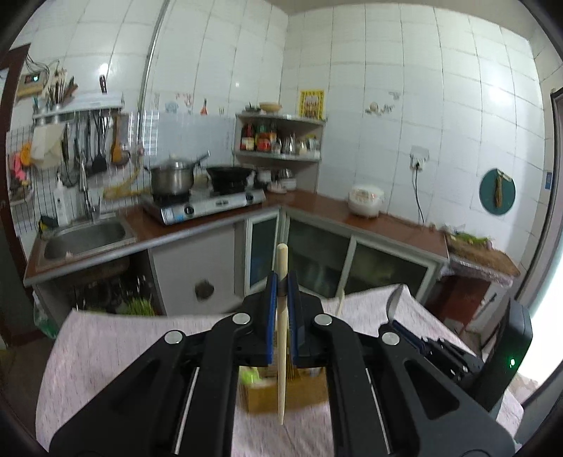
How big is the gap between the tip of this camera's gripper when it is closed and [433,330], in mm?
615

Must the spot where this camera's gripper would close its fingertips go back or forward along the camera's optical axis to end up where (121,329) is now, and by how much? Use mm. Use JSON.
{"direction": "forward", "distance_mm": 237}

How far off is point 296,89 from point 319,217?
1347mm

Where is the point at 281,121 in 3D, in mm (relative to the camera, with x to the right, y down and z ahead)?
(0, -907, 1764)

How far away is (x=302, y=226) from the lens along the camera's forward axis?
1.47 meters

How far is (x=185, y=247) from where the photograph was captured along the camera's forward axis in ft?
3.37

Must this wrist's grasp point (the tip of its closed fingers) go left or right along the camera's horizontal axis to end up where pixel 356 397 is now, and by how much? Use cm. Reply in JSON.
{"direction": "right", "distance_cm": 2.1}

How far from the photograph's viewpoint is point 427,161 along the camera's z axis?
1.30m

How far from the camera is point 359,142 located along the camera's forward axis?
159.9cm

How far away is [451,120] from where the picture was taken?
1089mm

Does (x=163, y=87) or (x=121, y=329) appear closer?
(x=121, y=329)

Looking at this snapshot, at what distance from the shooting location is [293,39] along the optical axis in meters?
1.65

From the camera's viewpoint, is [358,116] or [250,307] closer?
[250,307]

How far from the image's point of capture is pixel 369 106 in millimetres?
1462

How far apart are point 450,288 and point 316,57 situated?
220.7 cm

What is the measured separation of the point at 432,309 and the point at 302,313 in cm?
169.2

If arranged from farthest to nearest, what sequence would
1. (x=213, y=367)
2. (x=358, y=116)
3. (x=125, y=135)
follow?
1. (x=358, y=116)
2. (x=125, y=135)
3. (x=213, y=367)

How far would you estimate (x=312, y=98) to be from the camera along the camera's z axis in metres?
1.73

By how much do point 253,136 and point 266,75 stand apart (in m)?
0.69

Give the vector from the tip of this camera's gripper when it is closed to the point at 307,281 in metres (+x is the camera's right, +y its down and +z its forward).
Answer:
(0.189, 0.384, 1.430)

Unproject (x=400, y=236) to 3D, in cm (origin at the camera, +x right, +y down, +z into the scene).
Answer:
(69.6, 7.3, 113.5)

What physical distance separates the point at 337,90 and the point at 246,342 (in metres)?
1.99

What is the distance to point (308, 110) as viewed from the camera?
1.79 metres

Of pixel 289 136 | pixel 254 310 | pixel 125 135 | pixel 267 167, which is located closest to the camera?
pixel 254 310

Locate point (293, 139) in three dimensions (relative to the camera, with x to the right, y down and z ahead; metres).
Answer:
(0.104, -0.697, 1.699)

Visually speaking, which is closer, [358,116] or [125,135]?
[125,135]

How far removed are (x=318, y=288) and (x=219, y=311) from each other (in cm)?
72.0
